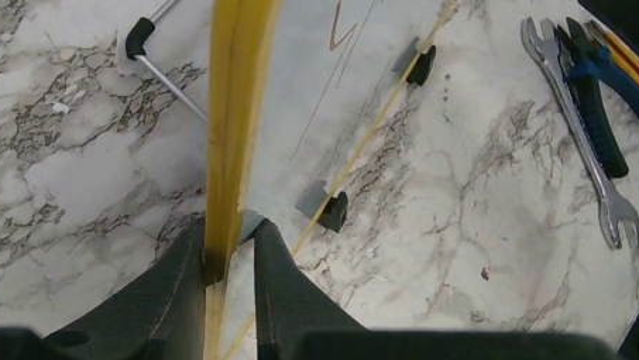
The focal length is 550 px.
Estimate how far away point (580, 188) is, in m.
0.485
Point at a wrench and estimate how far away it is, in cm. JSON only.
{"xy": [614, 211], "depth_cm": 49.5}
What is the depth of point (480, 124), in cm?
44.6
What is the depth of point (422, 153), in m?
0.412
